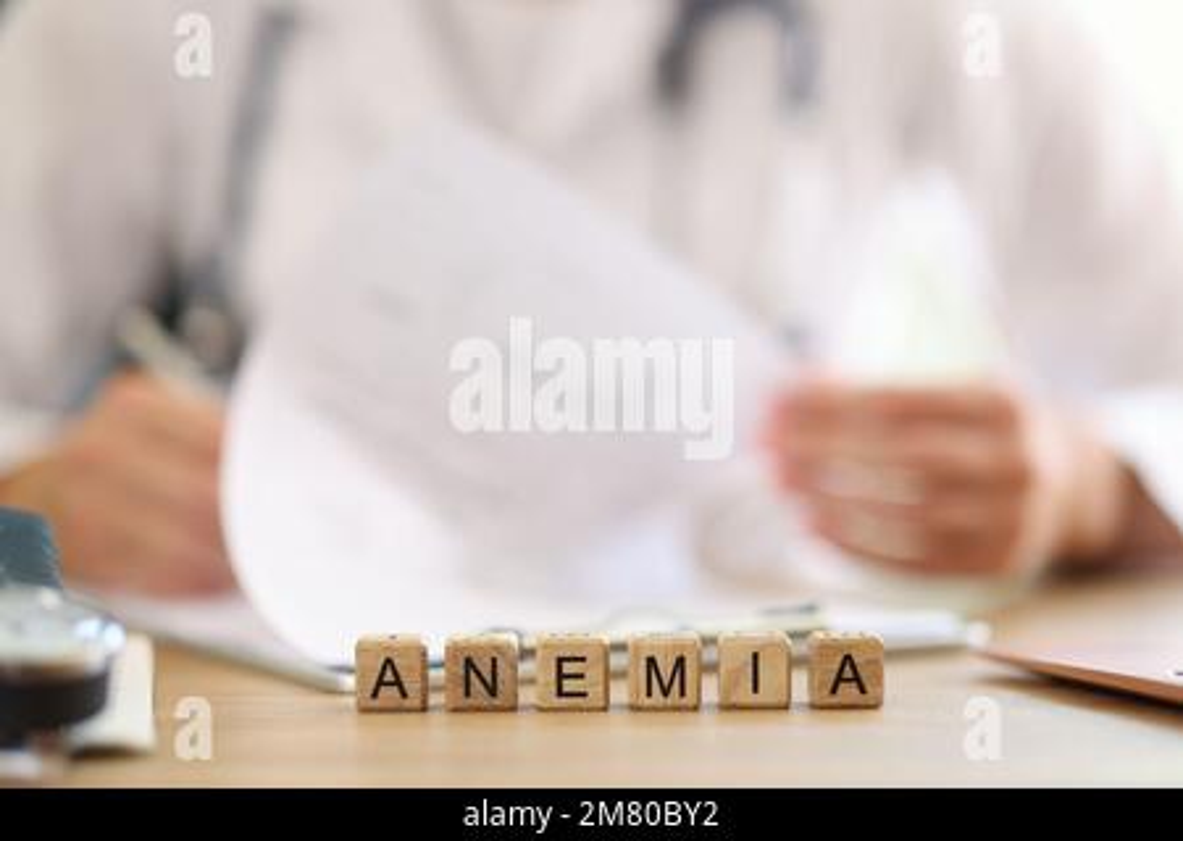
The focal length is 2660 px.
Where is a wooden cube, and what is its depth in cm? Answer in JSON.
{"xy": [390, 674], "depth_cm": 37.6}
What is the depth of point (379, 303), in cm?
45.7
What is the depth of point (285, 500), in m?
0.436
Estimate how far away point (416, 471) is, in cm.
48.3
